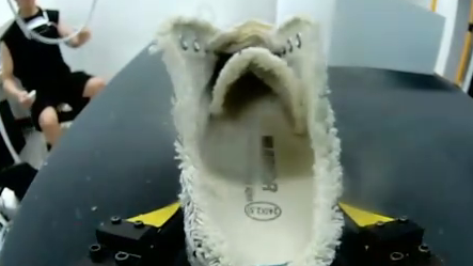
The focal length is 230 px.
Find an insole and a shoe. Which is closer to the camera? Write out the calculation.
Insole: at (262, 194), depth ≈ 11.1 cm
Shoe: at (251, 142), depth ≈ 13.6 cm
Compare the depths: 11.1 < 13.6
Closer: insole
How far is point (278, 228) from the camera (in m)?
0.096
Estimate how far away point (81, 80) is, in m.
1.024
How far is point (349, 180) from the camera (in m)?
0.153
